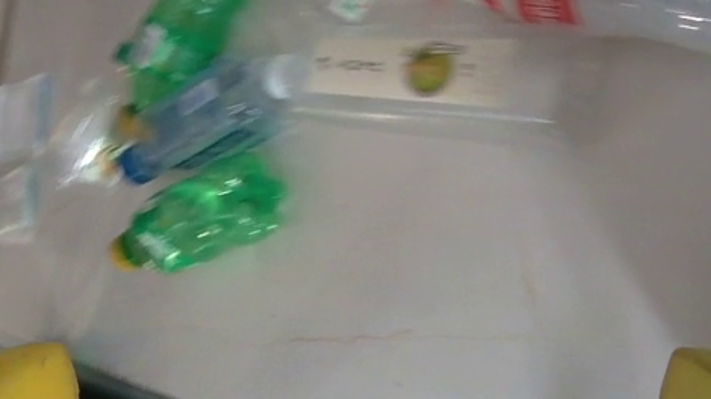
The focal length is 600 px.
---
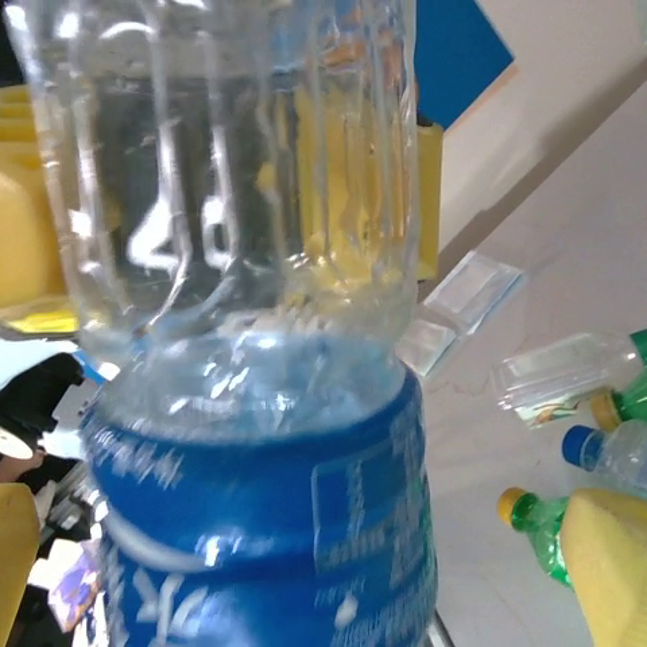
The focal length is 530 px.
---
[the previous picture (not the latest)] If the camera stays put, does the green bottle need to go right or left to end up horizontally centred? right
